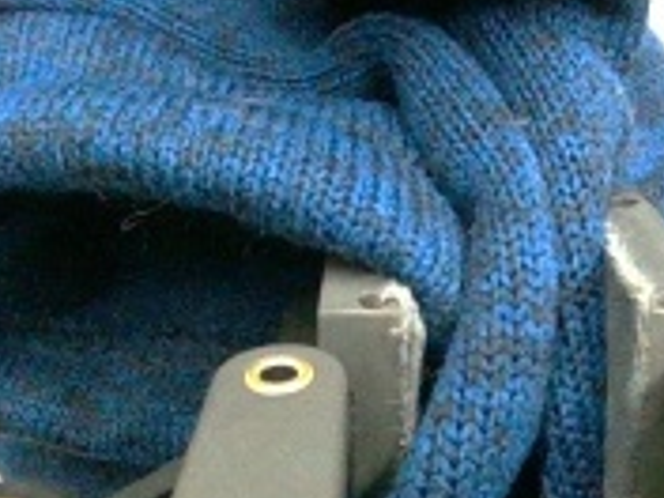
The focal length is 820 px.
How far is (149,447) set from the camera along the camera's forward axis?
9.6 centimetres

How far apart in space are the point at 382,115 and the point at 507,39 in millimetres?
16

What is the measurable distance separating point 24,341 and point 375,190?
47mm

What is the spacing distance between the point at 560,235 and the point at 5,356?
0.064m

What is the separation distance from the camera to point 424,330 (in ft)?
0.272

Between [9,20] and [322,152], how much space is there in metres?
0.038

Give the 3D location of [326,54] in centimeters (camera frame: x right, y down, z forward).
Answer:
(0.0, -2.2, 9.2)

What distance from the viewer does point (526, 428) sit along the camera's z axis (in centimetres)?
7.9

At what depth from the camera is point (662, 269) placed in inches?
3.13

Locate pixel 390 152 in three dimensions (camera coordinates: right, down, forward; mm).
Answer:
(6, -10, 85)

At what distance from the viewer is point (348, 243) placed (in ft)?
0.265

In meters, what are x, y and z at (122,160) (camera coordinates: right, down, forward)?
(-0.019, -0.008, 0.079)

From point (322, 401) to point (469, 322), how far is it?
1.9 centimetres

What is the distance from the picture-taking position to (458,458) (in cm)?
7.6

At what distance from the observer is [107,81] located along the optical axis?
0.280 ft

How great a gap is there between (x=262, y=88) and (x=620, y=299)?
44mm

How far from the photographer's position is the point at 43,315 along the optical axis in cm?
10.1

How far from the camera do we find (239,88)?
8.7cm
